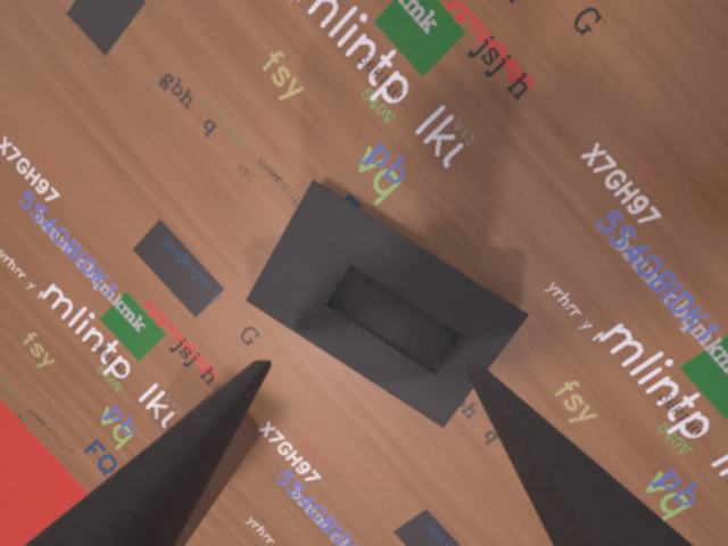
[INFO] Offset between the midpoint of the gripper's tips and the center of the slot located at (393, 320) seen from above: 0.014 meters
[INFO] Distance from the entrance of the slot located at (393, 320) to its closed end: 0.003 meters
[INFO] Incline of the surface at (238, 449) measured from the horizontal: 90°
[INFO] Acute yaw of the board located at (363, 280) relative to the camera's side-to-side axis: 32°
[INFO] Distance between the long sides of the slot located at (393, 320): 0.022 meters
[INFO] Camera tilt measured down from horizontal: 80°
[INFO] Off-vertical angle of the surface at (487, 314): 90°
